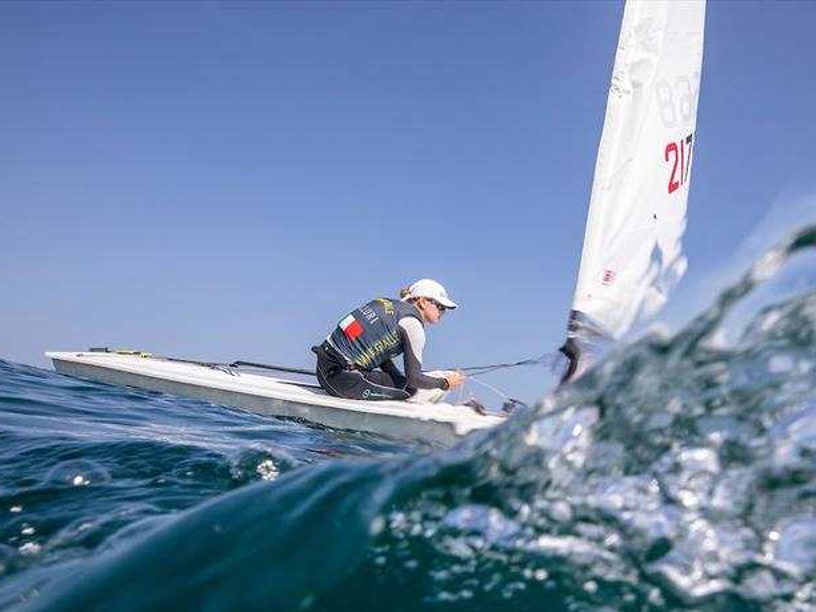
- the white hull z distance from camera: 425 centimetres
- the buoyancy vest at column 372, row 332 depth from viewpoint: 446 centimetres
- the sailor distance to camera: 450 centimetres
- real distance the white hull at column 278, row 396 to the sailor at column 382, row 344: 68 centimetres
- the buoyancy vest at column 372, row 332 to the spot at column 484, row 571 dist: 310 centimetres
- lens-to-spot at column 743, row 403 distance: 156 centimetres
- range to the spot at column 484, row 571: 154 centimetres
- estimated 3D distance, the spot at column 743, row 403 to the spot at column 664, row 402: 16 centimetres
